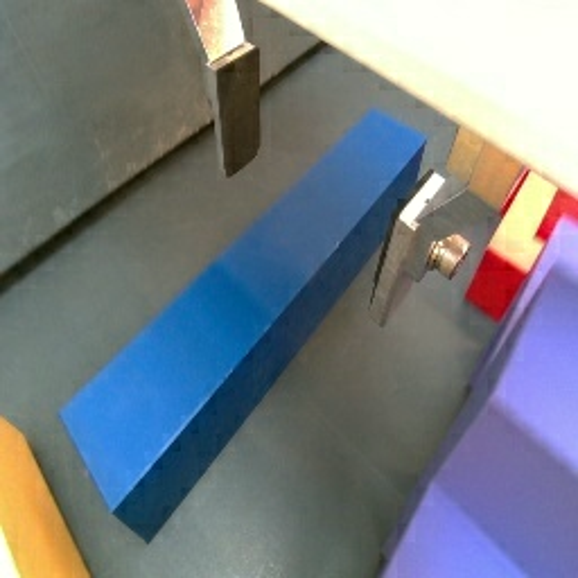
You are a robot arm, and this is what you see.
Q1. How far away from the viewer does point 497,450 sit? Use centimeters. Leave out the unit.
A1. 6.1

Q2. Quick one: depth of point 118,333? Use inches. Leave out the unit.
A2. 7.3

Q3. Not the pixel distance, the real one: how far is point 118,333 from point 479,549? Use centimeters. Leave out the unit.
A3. 17.1

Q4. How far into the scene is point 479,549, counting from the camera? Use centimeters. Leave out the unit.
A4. 7.4

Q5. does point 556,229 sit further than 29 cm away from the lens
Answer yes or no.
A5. No

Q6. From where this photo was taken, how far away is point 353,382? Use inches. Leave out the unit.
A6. 6.6

